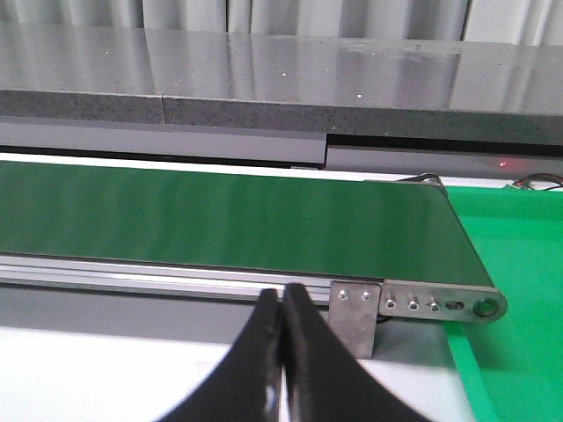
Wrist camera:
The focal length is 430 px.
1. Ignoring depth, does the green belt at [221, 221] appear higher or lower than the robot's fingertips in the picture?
higher
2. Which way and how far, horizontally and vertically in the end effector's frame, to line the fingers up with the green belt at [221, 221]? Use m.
left 0.049, down 0.066
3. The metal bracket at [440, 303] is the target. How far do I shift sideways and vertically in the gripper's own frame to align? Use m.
right 0.102, down 0.090
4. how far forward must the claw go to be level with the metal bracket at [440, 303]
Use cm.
14.0
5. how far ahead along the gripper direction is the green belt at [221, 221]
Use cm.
22.4
